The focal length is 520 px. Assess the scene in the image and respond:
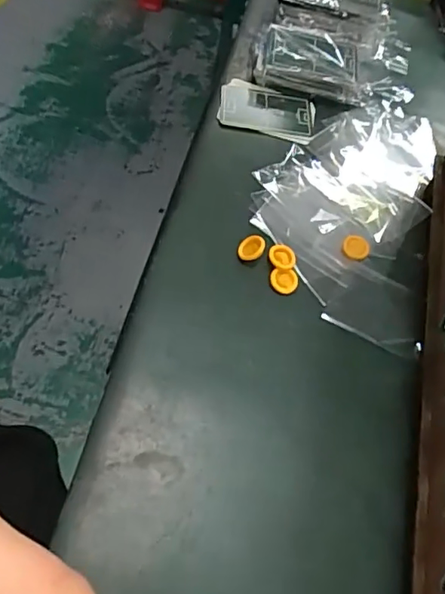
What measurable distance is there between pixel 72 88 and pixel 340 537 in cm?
156.8

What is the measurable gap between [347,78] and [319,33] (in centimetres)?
6.4

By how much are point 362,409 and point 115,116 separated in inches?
55.97

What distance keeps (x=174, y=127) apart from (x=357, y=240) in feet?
4.26

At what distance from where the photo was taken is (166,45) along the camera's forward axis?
5.715 ft

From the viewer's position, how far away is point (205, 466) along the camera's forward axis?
30.3 cm

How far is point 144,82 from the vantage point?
1.62 metres

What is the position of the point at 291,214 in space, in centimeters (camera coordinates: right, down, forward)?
(5.4, -6.5, 40.3)

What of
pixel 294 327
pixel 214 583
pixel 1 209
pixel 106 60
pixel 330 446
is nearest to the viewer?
pixel 214 583

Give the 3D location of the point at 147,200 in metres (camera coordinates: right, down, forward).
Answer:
(-0.192, -0.251, 1.335)

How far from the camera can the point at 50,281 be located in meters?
1.21

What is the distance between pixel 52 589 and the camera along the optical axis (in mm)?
134

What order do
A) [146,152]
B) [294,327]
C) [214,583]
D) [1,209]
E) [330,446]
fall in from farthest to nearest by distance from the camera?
[146,152] > [1,209] > [294,327] > [330,446] > [214,583]

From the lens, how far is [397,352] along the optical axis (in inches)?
14.19

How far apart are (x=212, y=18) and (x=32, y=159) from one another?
979mm

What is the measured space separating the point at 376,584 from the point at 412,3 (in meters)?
0.64

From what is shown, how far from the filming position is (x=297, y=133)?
1.519 ft

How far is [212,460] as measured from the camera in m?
0.31

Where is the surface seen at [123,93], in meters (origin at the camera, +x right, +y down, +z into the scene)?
(-0.311, -0.639, 1.605)

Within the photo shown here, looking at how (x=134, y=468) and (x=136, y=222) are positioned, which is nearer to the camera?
(x=134, y=468)

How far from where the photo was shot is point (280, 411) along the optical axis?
0.33 meters

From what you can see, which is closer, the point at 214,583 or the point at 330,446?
the point at 214,583
